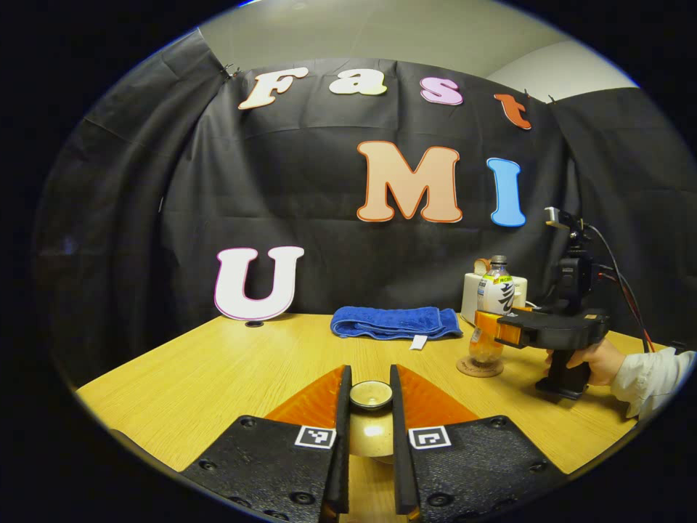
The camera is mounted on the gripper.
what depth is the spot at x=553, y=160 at Roughly 65 centimeters from the viewpoint.
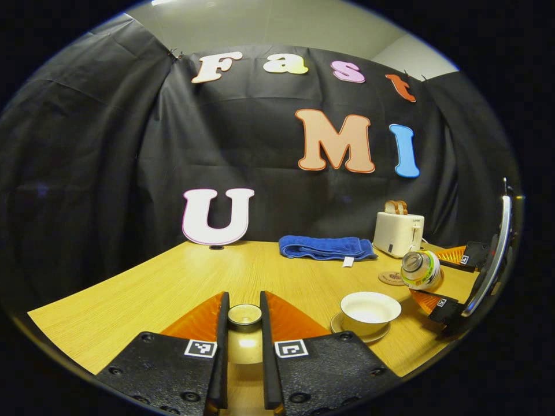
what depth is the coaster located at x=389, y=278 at Roughly 39 centimeters from the viewpoint.
